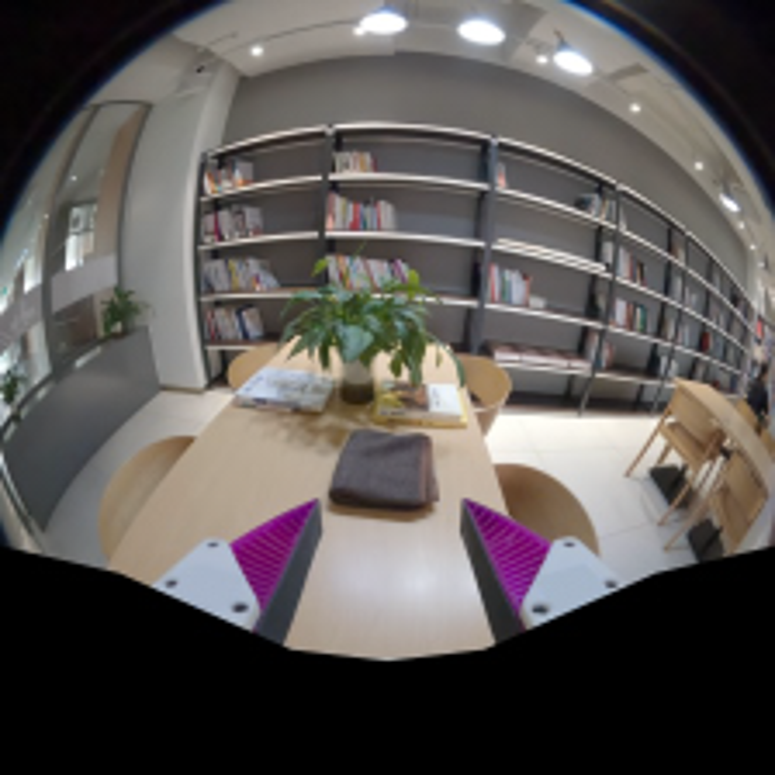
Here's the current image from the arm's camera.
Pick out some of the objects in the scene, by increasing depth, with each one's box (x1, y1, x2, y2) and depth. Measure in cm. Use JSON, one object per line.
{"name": "dark brown folded cloth", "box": [329, 429, 439, 509], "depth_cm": 53.0}
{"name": "wooden chair", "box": [495, 464, 599, 554], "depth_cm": 59.1}
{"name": "book", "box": [374, 381, 467, 429], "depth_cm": 75.4}
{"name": "book", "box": [235, 367, 332, 412], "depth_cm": 78.3}
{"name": "wooden chair", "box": [457, 353, 512, 436], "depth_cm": 115.3}
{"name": "wooden chair", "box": [228, 343, 277, 391], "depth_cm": 118.5}

